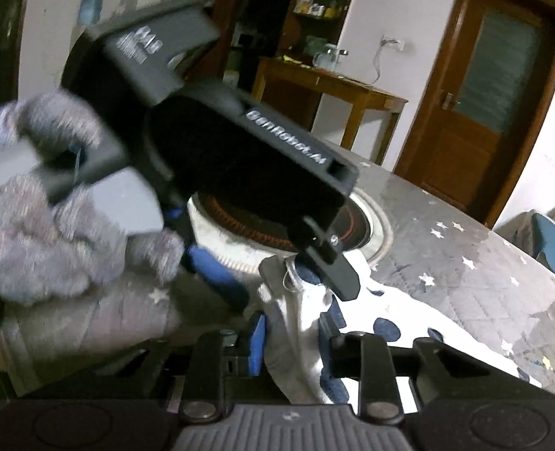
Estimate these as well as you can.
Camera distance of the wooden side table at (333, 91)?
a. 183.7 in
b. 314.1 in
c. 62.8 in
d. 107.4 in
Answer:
c
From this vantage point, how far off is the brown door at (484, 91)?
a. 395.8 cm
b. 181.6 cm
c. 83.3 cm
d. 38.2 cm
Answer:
b
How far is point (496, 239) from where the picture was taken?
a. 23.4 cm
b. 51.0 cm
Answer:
b
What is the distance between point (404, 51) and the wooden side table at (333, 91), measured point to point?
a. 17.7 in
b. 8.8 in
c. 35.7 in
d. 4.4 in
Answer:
c
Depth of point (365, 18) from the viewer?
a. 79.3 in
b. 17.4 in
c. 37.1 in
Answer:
a
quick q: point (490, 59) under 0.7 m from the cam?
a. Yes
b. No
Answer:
b
